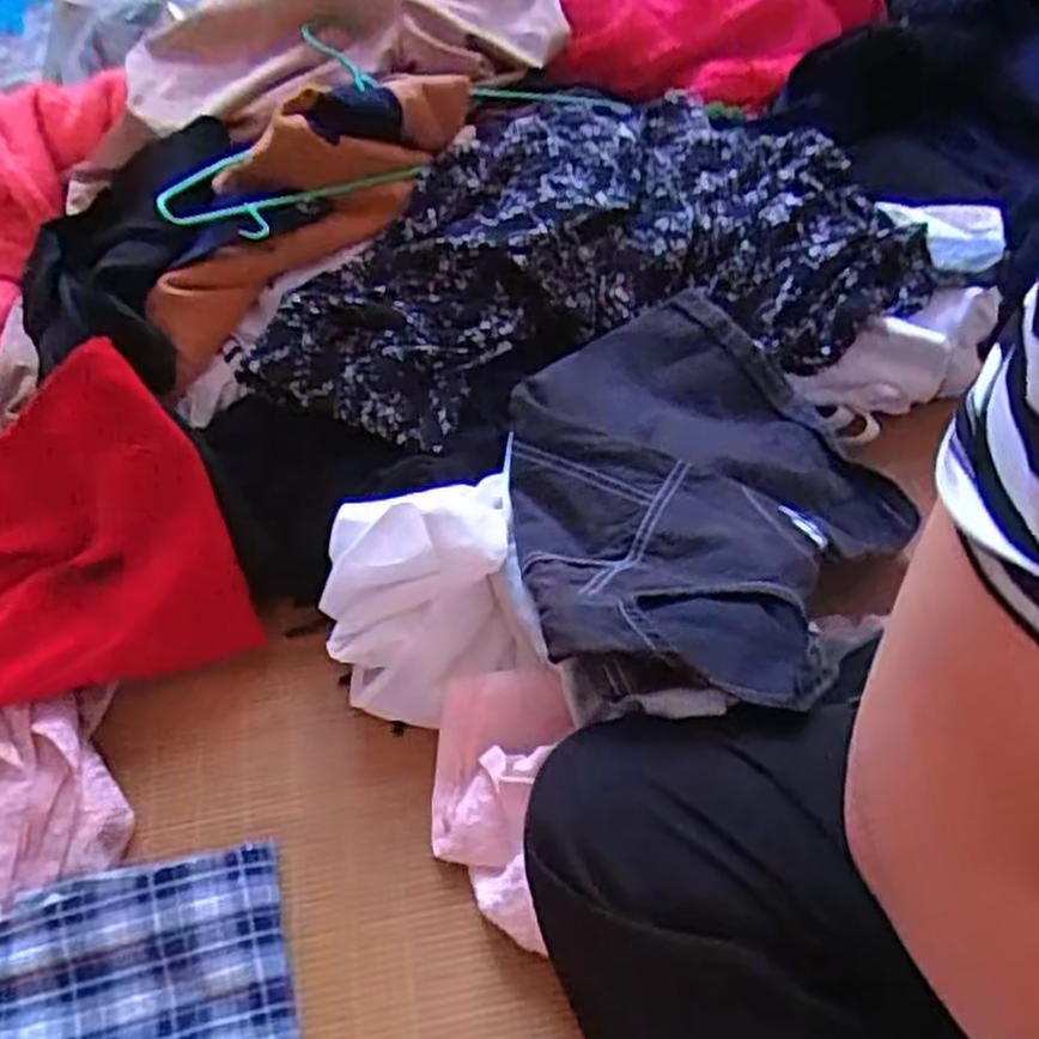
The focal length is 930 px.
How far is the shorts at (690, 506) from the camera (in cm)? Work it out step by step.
Opposite edges: (690, 293), (690, 691)
Real size ≈ 26.6 cm
Apparent size = 691 - 293 = 398 px
Distance from the camera = focal length × real size / apparent size = 930 × 26.6 / 398 = 62.2 cm
